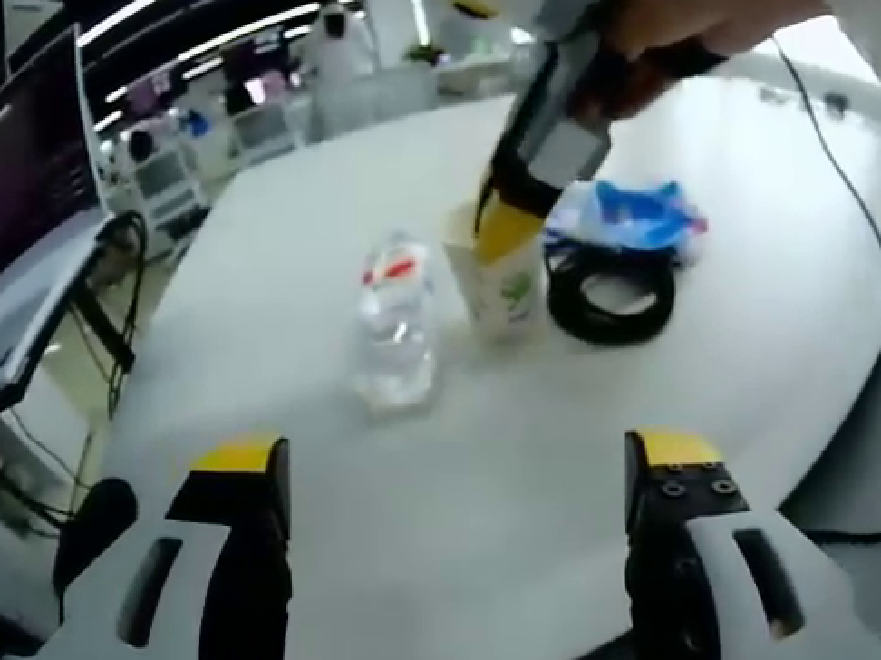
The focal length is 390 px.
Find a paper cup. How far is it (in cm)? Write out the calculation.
Location: (503, 291)
Edge pixels: (454, 273), (541, 270)
Size in the image = √((541 − 454)² + (273 − 270)²) = 87 px
Real size ≈ 5.6 cm
Depth = focal length × real size ÷ size in the image = 390 × 5.6 ÷ 87 = 25.1 cm
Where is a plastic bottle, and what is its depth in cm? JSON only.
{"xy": [397, 301], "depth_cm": 25.1}
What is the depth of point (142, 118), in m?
2.367
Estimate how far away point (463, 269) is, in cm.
24.2
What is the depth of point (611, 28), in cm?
11.9
